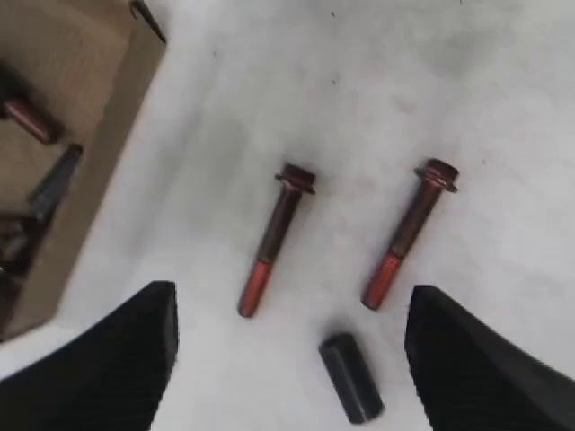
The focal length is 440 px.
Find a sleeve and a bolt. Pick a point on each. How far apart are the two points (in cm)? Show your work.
Sleeve: pixel (350, 377), depth: about 19.8 cm
Bolt: pixel (274, 241), depth: about 20.9 cm
Gap in the image plane: about 6.8 cm
Depth gap = 20.9 - 19.8 = 1.1 cm
Total distance = sqrt(gap in the image plane^2 + depth gap^2) = sqrt(6.8^2 + 1.1^2) = 6.9 cm
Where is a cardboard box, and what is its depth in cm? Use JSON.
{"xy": [95, 166], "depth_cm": 19.8}
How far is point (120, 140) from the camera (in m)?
0.214
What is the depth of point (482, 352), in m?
0.083
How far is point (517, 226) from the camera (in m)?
0.212
